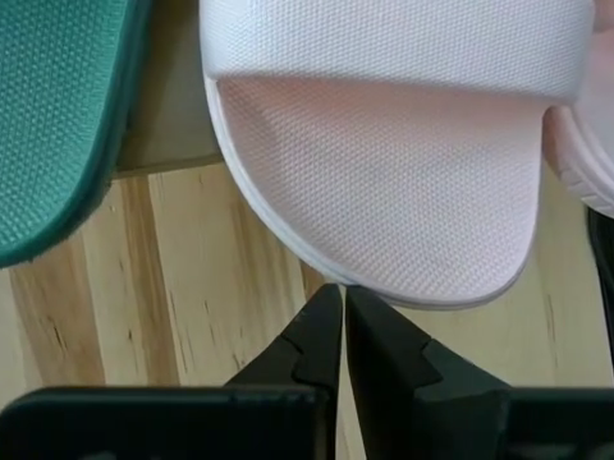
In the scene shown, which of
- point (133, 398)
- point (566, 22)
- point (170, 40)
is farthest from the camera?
point (170, 40)

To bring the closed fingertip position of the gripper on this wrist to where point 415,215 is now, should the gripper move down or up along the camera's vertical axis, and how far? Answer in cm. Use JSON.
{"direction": "up", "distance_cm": 2.4}

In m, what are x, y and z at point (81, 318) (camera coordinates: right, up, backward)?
(-0.139, -0.055, -0.254)

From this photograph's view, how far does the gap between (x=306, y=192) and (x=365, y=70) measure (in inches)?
1.28

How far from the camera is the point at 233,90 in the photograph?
100 mm

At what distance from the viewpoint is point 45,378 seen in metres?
0.250

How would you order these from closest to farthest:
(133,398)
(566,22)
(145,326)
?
(133,398), (566,22), (145,326)

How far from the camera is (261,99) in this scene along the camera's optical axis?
102 mm

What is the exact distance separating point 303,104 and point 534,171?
0.215 ft

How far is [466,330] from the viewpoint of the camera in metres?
0.293

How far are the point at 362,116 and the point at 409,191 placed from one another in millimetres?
23

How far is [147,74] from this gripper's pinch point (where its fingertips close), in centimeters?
8.6

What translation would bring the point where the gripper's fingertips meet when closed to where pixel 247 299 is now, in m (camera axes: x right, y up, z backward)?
(-0.050, -0.025, -0.161)

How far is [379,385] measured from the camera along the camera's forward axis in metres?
0.071

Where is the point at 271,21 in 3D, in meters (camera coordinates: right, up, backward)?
(-0.007, 0.044, -0.086)

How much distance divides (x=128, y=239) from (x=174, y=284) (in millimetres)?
40

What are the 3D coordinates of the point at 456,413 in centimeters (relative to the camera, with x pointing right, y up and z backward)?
(1.6, -2.0, -4.4)

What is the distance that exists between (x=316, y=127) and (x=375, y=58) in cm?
2.4

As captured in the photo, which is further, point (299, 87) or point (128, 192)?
point (128, 192)

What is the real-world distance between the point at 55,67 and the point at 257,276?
18.4cm

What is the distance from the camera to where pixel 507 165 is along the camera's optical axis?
0.367ft

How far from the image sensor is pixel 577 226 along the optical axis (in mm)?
310

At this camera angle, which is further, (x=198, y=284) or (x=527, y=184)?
(x=198, y=284)

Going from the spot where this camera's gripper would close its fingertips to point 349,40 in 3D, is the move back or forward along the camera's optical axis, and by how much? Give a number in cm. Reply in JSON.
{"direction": "back", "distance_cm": 2.1}

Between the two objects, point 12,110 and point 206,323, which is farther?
point 206,323

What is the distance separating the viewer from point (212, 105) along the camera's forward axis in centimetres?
10.1

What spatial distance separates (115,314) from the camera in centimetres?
25.8
